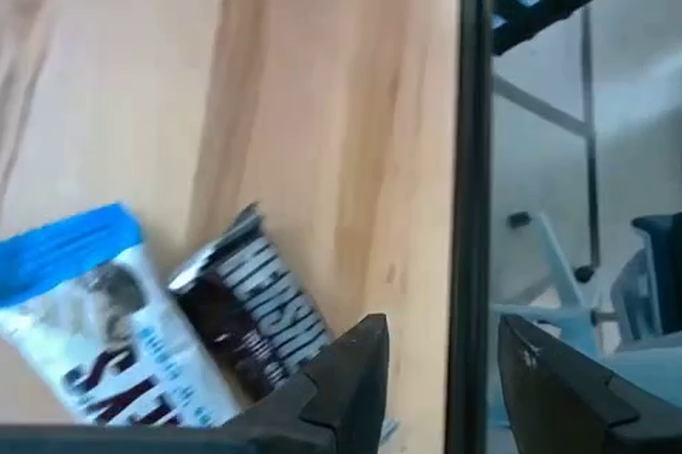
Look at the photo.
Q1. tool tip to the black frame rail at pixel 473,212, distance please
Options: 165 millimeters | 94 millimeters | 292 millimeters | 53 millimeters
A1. 94 millimeters

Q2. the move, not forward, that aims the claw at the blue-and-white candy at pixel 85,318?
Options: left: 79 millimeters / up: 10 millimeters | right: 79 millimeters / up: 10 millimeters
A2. left: 79 millimeters / up: 10 millimeters

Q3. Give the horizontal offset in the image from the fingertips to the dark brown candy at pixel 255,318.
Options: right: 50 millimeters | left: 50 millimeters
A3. left: 50 millimeters

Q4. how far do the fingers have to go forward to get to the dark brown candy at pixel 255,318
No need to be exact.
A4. 12 millimeters

